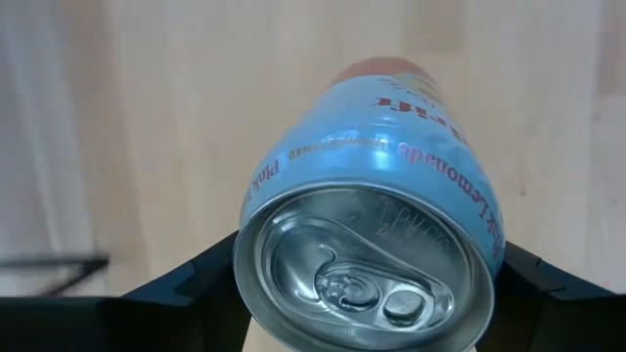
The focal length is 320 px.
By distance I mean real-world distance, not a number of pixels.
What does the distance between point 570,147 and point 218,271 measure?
0.935ft

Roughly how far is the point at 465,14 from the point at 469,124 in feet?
0.27

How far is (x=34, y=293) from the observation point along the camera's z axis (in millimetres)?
305

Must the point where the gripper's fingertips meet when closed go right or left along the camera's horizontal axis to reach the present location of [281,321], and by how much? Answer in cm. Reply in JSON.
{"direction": "left", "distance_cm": 1.9}

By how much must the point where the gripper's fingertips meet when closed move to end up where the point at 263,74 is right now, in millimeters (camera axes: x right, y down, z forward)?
(-52, -103, 145)

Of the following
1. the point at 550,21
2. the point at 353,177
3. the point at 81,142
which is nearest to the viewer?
the point at 353,177

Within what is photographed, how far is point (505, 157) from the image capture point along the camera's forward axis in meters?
0.25

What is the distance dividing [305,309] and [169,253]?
0.809 feet

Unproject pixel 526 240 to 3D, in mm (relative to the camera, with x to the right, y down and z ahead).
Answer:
(174, 50, 259)

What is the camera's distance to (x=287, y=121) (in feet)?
0.85

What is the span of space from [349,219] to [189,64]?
0.24 m

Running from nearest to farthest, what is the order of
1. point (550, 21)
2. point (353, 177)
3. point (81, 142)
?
point (353, 177) → point (550, 21) → point (81, 142)

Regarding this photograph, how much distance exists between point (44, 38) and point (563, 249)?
467 millimetres

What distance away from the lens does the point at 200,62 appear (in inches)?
10.11

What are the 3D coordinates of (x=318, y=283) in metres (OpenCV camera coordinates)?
(0.001, 0.025, 0.077)

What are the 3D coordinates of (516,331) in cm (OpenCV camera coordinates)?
(4.1, 3.1, 6.4)

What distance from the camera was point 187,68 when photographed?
258mm

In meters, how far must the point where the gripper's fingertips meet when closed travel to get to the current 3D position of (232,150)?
0.18

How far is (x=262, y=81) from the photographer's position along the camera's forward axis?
25.5 cm

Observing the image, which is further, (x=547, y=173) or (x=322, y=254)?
(x=547, y=173)

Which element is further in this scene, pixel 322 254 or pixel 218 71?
pixel 218 71

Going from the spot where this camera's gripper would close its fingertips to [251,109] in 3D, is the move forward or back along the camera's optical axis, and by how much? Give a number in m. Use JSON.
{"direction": "forward", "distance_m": 0.150}

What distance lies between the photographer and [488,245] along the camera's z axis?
67 millimetres

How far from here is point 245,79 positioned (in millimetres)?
256

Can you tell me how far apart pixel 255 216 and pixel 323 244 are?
1.7 centimetres

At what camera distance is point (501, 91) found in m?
0.24
